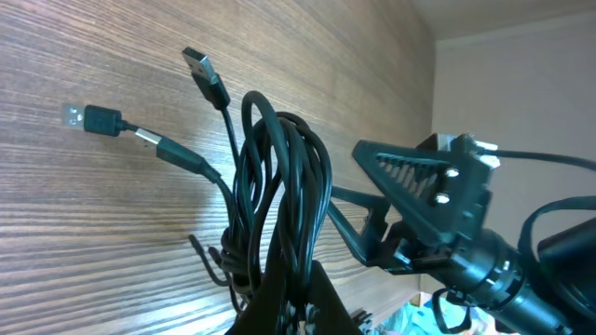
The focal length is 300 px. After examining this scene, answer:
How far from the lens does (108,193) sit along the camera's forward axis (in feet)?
0.79

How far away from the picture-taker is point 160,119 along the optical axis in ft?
0.89

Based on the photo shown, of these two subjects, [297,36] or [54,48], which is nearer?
[54,48]

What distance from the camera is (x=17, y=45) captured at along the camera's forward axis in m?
0.20

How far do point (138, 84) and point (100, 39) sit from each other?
0.04 meters

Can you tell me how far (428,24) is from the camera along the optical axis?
0.85m

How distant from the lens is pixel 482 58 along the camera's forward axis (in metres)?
0.86

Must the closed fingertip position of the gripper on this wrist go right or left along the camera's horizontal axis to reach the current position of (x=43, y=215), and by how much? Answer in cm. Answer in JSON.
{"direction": "left", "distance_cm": 17.8}

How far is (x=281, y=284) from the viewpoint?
75mm

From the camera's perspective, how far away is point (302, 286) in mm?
89

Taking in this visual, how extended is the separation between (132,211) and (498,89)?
3.068 ft

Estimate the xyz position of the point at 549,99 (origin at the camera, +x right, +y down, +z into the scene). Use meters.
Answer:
(0.639, -0.176, 0.759)

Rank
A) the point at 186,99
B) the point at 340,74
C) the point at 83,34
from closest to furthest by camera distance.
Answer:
the point at 83,34 < the point at 186,99 < the point at 340,74

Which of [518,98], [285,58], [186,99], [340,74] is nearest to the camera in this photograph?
[186,99]

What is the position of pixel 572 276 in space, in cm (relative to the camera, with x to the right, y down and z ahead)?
(18.6, 7.4, 20.3)

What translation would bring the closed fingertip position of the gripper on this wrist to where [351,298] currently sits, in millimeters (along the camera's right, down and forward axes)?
(102, 214, 479)

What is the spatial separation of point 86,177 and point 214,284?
16.9 centimetres

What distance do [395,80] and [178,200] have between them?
57.3cm

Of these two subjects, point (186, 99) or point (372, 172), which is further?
point (186, 99)

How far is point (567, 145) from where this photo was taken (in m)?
0.73

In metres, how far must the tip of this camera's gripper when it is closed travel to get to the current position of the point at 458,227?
0.12

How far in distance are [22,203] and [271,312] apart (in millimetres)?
227

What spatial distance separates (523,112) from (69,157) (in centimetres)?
96.2

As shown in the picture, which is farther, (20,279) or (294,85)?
(294,85)

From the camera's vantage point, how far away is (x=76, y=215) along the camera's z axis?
22.4 centimetres

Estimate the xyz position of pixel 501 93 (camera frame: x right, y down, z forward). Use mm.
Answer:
(558, -206, 822)

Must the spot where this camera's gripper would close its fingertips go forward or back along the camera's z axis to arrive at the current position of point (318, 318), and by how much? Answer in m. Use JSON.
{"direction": "back", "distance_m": 0.035}
